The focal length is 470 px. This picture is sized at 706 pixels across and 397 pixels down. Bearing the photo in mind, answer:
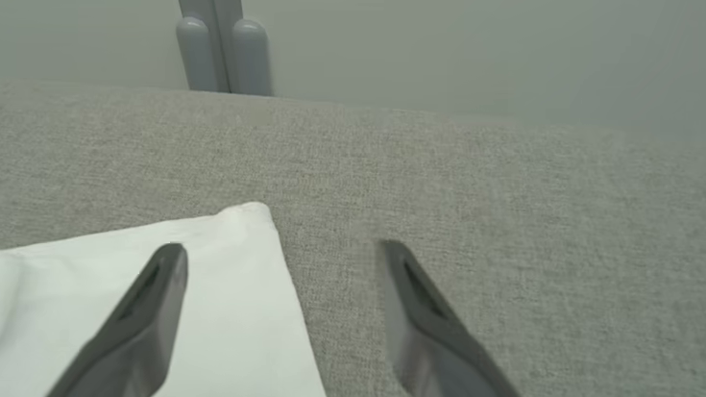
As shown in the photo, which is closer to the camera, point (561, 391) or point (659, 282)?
point (561, 391)

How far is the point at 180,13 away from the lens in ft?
1.70

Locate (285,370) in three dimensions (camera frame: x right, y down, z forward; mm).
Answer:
(-22, 58, 155)

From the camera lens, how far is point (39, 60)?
0.57 meters

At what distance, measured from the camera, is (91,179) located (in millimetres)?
205

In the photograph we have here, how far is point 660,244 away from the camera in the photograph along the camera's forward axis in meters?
0.21

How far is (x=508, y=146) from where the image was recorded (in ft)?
0.80

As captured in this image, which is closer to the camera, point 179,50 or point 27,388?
point 27,388

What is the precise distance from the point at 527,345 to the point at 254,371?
3.68 inches

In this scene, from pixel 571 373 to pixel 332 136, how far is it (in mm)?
140

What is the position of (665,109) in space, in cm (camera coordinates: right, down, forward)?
(31.7, -9.1, 55.1)

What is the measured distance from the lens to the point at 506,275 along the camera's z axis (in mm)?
191

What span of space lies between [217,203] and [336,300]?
0.225ft

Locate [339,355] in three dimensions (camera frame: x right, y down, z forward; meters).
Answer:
(-0.004, 0.053, 0.161)

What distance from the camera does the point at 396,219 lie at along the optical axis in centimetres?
20.5

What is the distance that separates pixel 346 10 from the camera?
0.50 m

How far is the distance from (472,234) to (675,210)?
90 millimetres

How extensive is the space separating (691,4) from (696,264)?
0.37 metres

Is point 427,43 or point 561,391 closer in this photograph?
point 561,391

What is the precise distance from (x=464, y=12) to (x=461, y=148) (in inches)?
11.91

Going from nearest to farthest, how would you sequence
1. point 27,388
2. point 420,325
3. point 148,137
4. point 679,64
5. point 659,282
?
point 420,325
point 27,388
point 659,282
point 148,137
point 679,64

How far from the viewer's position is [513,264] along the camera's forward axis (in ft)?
0.64

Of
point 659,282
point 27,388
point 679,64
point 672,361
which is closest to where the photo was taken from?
point 27,388
